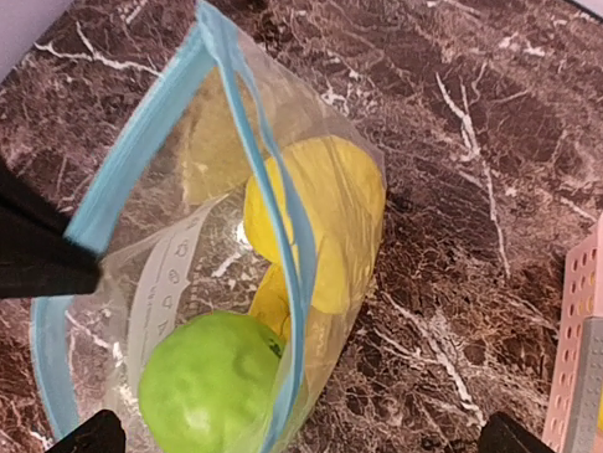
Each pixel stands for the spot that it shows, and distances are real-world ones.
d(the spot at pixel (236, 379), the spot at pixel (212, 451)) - 3.3 cm.
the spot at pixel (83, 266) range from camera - 10.5 cm.
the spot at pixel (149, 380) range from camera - 17.0 cm.
